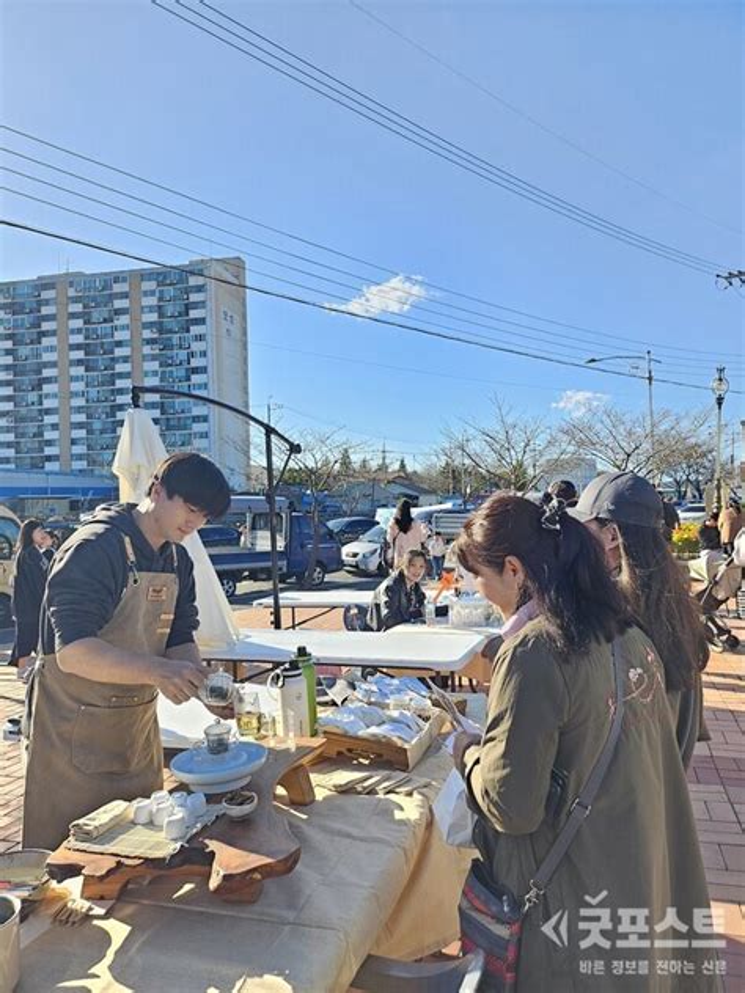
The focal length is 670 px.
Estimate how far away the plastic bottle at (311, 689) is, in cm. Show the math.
Edges: (300, 646), (315, 735)
Real size ≈ 32.1 cm
Size in pixels = √((315 - 300)² + (735 - 646)²) = 90 px
Depth = focal length · real size / size in pixels = 670 · 32.1 / 90 = 239.0 cm
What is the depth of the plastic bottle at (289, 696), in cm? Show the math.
Edges: (284, 664), (297, 740)
Real size ≈ 26.6 cm
Size in pixels = √((297 - 284)² + (740 - 664)²) = 77 px
Depth = focal length · real size / size in pixels = 670 · 26.6 / 77 = 231.5 cm
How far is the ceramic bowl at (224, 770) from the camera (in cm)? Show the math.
Edges: (169, 766), (268, 755)
Real size ≈ 25.6 cm
Size in pixels = √((268 - 169)² + (766 - 755)²) = 100 px
Depth = focal length · real size / size in pixels = 670 · 25.6 / 100 = 171.5 cm
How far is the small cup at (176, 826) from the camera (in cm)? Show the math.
Edges: (176, 809), (176, 841)
Real size ≈ 7.1 cm
Size in pixels = 841 - 809 = 32 px
Depth = focal length · real size / size in pixels = 670 · 7.1 / 32 = 148.7 cm
